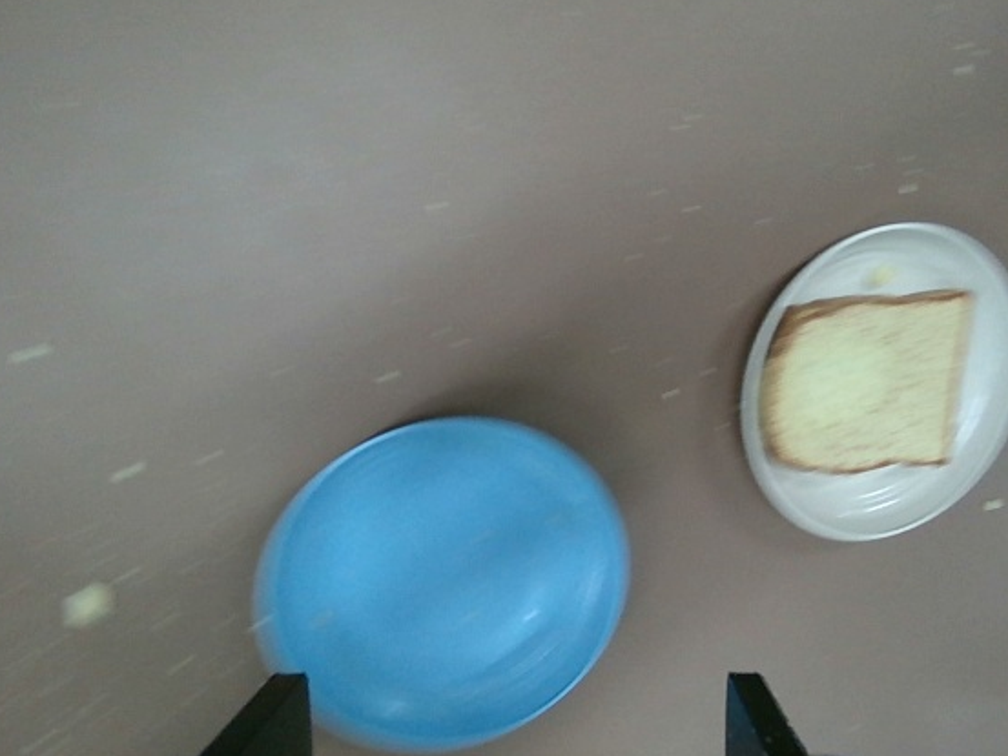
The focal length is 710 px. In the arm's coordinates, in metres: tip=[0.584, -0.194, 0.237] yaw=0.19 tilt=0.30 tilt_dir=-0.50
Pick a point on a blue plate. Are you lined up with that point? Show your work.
Blue plate: pixel (443, 576)
Where the gripper would land: (445, 425)
Offset right in the image: about -0.006 m
Offset up in the image: about -0.095 m
Image right, in the arm's axes = (cos(yaw), sin(yaw)) = (cos(0.19), sin(0.19)) = (0.982, 0.189)
Image up, in the arm's axes = (-sin(yaw), cos(yaw)) = (-0.189, 0.982)
Move = offset right * image right + offset up * image up = -0.006 * (0.982, 0.189) + (-0.095) * (-0.189, 0.982) = (0.012, -0.094) m
Target = tip + move = (0.584, -0.194) + (0.012, -0.094) = (0.596, -0.288) m
Distance to move = sqrt(0.012^2 + (-0.094)^2) = 0.095 m
Lined up (within 0.02 m)? 0.095 >= 0.02, so no
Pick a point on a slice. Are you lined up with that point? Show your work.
Slice: pixel (861, 376)
Where the gripper would land: (445, 425)
Offset right in the image: about 0.253 m
Offset up in the image: about 0.010 m
Image right, in the arm's axes = (cos(yaw), sin(yaw)) = (cos(0.19), sin(0.19)) = (0.982, 0.189)
Image up, in the arm's axes = (-sin(yaw), cos(yaw)) = (-0.189, 0.982)
Move = offset right * image right + offset up * image up = 0.253 * (0.982, 0.189) + 0.010 * (-0.189, 0.982) = (0.247, 0.058) m
Target = tip + move = (0.584, -0.194) + (0.247, 0.058) = (0.831, -0.136) m
Distance to move = sqrt(0.247^2 + 0.058^2) = 0.254 m
Lined up (within 0.02 m)? 0.254 >= 0.02, so no
